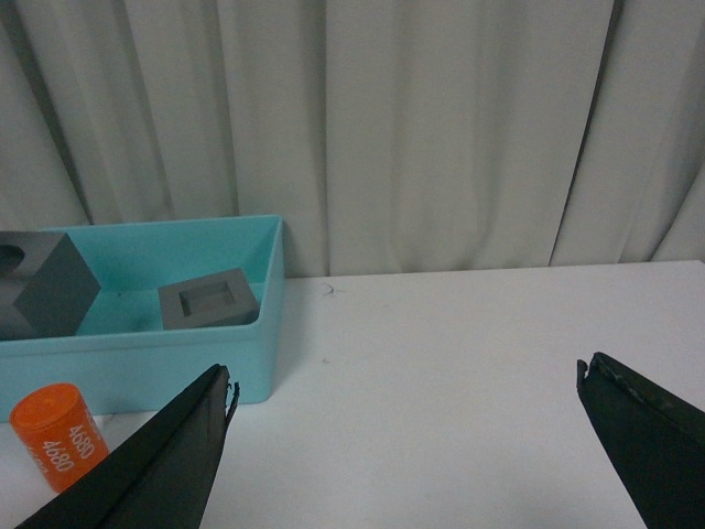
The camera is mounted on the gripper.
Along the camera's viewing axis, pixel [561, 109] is 496 millimeters out.
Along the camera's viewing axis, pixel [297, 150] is 526 millimeters out.
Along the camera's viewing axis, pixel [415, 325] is 532 millimeters out.
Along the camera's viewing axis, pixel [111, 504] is 62 millimeters out.
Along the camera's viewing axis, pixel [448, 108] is 512 millimeters out.
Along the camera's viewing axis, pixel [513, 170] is 544 millimeters out.
